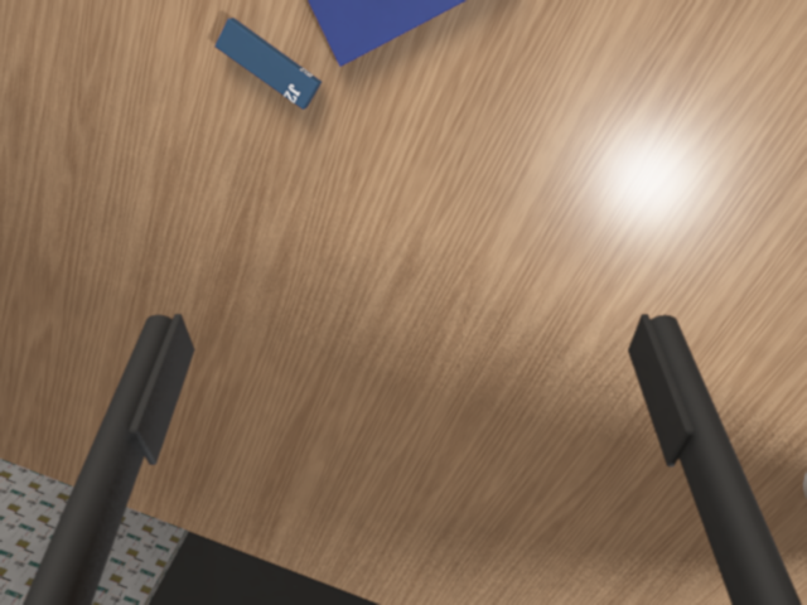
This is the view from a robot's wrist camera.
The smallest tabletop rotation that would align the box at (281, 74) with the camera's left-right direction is 35°.
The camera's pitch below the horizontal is 63°.
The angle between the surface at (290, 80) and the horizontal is 0°.
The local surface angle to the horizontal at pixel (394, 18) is 0°.
